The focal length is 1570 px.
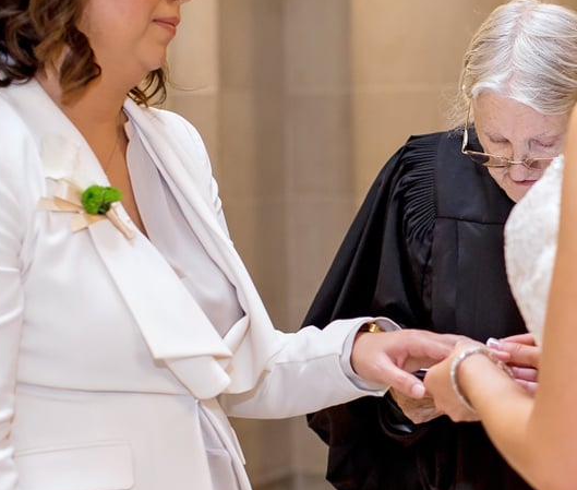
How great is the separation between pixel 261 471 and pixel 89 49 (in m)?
5.25

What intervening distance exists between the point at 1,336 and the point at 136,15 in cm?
62

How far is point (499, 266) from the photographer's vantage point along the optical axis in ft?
10.9

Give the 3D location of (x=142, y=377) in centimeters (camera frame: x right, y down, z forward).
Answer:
(-23, 21, 253)

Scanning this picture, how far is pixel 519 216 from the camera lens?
218cm

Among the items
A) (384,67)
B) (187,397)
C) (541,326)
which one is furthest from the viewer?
(384,67)

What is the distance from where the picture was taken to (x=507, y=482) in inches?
129

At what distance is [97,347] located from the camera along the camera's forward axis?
97.6 inches

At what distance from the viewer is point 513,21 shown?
322cm

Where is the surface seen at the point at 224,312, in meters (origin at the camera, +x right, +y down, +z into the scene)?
(-0.12, 0.12, 2.82)

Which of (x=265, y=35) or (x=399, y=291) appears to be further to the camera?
(x=265, y=35)

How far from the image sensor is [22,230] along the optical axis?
2.41m

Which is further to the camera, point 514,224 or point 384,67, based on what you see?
point 384,67

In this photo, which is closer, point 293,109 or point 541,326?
point 541,326

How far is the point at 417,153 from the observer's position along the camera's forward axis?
353 cm

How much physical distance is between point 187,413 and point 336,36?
532 centimetres

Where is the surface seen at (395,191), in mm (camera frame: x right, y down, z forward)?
(239, -120, 3499)

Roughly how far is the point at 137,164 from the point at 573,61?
947 mm

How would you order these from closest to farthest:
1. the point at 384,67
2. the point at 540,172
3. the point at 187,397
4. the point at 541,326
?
1. the point at 541,326
2. the point at 187,397
3. the point at 540,172
4. the point at 384,67

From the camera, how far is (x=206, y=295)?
2.79 meters

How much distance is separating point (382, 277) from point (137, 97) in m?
0.75

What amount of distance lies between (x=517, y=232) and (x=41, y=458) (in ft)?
2.72

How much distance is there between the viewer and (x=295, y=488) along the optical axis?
791 cm
